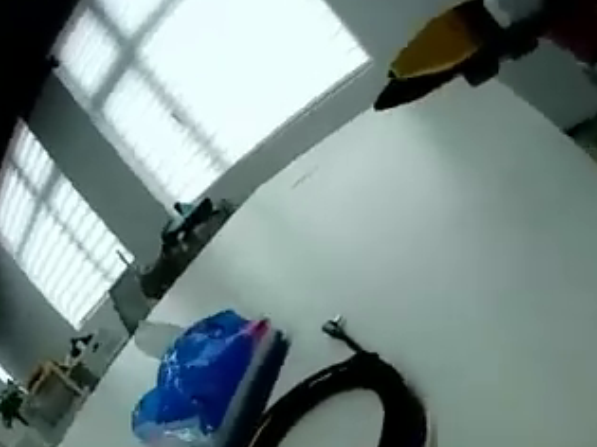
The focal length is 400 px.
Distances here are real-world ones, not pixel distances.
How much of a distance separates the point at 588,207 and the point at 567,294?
61 mm

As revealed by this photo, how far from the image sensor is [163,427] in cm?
27.4

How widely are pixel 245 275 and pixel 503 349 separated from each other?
474 millimetres

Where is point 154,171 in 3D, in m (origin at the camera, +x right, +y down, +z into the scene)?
(-1.048, -0.394, 2.772)

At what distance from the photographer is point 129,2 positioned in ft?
7.02

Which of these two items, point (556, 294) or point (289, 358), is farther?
point (289, 358)

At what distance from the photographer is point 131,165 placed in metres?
2.76

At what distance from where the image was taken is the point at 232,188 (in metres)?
2.60

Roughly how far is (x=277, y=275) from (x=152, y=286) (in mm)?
2359

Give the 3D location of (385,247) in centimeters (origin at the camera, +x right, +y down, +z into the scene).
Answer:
(7.2, 1.9, 32.7)

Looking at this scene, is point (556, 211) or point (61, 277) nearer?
point (556, 211)

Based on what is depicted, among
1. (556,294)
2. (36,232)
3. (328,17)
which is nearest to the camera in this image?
(556,294)

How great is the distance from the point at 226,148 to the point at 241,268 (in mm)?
2015

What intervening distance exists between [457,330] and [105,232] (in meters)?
3.48

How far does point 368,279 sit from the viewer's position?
0.31 meters

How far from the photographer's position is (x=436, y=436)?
6.07 inches

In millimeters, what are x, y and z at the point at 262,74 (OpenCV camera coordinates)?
(-236, -875, 2255)

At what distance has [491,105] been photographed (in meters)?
0.39

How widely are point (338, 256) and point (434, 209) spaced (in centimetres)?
11.5

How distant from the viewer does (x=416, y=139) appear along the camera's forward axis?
47.8cm

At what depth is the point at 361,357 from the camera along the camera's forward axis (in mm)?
225

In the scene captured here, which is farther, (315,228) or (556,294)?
(315,228)

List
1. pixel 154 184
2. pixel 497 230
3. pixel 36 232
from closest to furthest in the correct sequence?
pixel 497 230 → pixel 154 184 → pixel 36 232
